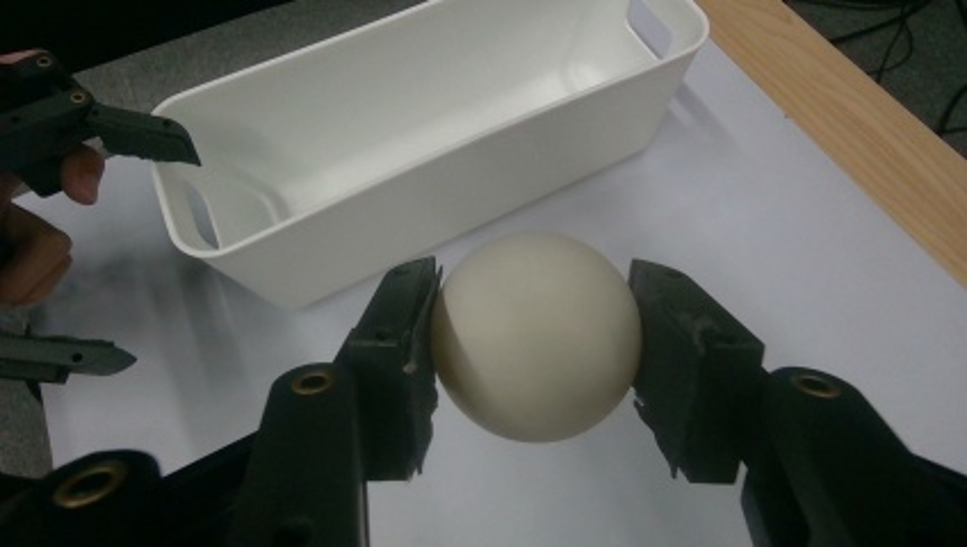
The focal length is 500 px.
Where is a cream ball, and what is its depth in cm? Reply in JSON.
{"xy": [537, 336], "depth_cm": 8.4}
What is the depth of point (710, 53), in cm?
36.6
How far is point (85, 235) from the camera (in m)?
0.329
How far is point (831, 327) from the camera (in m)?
0.284
